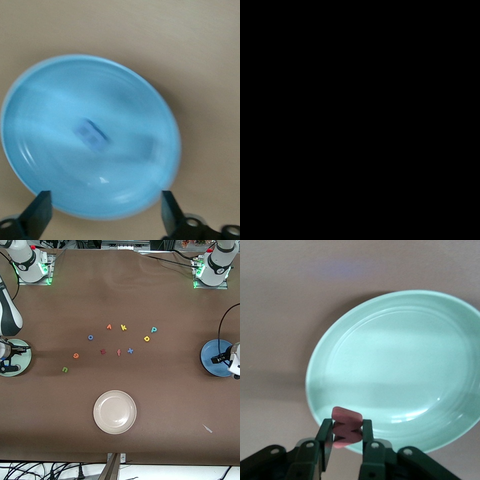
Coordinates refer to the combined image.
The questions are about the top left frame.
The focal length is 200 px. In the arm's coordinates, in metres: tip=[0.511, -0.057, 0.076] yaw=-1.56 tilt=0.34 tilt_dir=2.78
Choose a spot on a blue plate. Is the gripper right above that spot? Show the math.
Blue plate: pixel (46, 89)
Spot straight below the gripper: (118, 149)
Offset right in the picture ≈ -0.076 m
Offset up in the picture ≈ 0.072 m
Picture right, in the arm's axes = (cos(yaw), sin(yaw)) = (cos(-1.56), sin(-1.56)) = (0.011, -1.000)
Picture up, in the arm's axes = (-sin(yaw), cos(yaw)) = (1.000, 0.011)
Move = offset right · picture right + offset up · picture up = -0.076 · (0.011, -1.000) + 0.072 · (1.000, 0.011) = (0.071, 0.077) m
Target = tip + move = (0.511, -0.057) + (0.071, 0.077) = (0.582, 0.020) m
Length of the move = √(0.071² + 0.077²) = 0.105 m
Lined up (within 0.02 m)? 0.105 ≥ 0.02, so no
